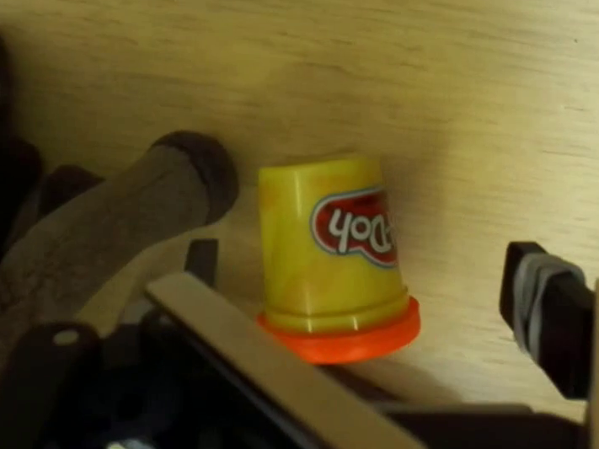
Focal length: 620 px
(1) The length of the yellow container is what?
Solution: 58 mm
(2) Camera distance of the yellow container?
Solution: 181 mm
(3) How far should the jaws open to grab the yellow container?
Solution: 40 mm
